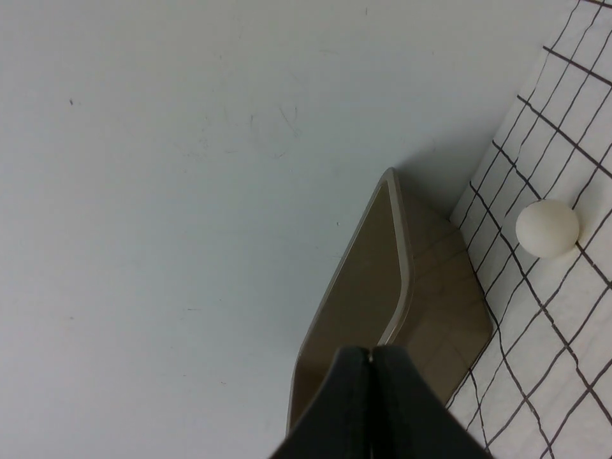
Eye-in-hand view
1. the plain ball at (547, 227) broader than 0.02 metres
yep
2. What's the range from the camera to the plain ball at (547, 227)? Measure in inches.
15.3 inches
